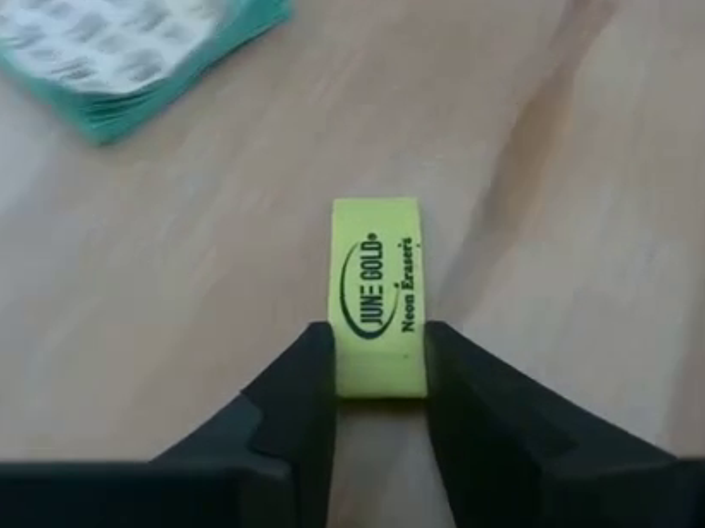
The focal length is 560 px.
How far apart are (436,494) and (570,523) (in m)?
0.051

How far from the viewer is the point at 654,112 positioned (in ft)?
0.471

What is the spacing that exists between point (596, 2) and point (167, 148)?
0.439 ft

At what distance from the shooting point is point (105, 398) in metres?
0.115

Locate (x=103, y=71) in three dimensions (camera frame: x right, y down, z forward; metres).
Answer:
(-0.072, -0.055, 0.155)

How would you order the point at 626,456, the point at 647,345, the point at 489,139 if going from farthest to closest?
the point at 489,139 > the point at 647,345 > the point at 626,456

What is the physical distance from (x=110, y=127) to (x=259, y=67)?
4.7 centimetres

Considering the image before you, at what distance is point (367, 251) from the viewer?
12.1 cm

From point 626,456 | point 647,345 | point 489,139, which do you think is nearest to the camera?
point 626,456

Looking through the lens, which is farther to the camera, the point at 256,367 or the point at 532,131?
the point at 532,131

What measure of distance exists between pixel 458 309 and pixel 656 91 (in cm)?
8.4

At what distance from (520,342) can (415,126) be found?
0.211ft

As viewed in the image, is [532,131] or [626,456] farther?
[532,131]

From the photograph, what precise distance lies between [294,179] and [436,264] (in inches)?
1.70

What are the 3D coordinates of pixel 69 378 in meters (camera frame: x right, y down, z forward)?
(-0.062, 0.025, 0.118)

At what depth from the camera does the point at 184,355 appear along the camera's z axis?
0.119 m

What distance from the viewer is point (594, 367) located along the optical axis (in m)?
0.111

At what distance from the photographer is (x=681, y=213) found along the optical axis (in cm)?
12.8

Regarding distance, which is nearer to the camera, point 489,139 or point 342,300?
point 342,300

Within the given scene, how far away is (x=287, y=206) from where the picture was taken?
0.137m

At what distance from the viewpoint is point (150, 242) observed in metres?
0.135

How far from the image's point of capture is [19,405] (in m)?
0.116

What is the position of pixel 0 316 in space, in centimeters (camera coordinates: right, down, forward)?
(-8.3, 1.2, 12.7)
